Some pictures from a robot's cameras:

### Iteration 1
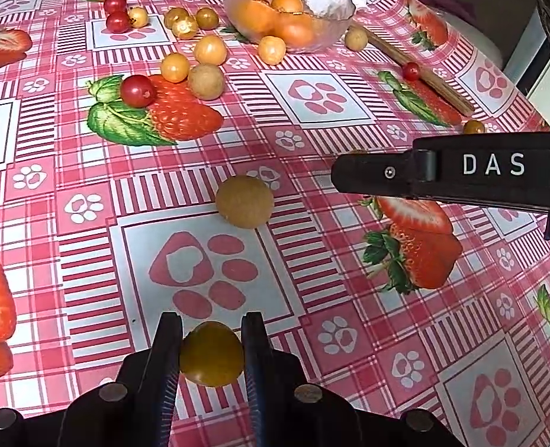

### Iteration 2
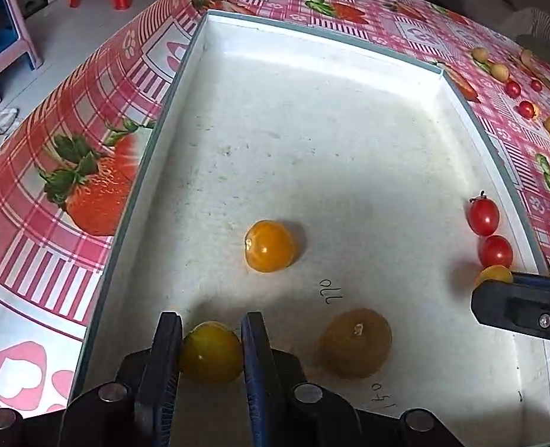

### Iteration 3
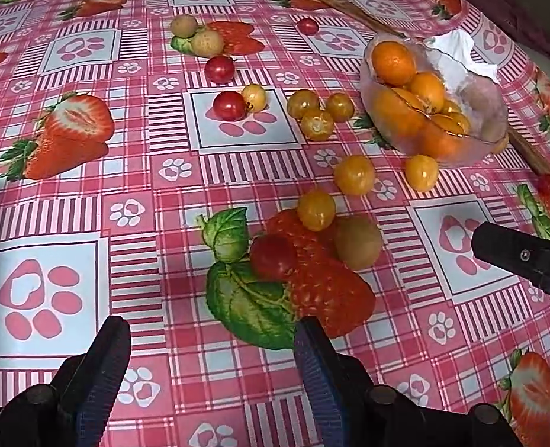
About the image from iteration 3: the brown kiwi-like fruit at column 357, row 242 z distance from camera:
17.7 centimetres
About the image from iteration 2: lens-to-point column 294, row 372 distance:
9.3 centimetres
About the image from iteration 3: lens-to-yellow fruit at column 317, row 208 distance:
19.1 centimetres
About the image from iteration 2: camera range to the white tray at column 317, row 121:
23.5 centimetres
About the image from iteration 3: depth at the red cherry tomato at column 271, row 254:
16.8 centimetres
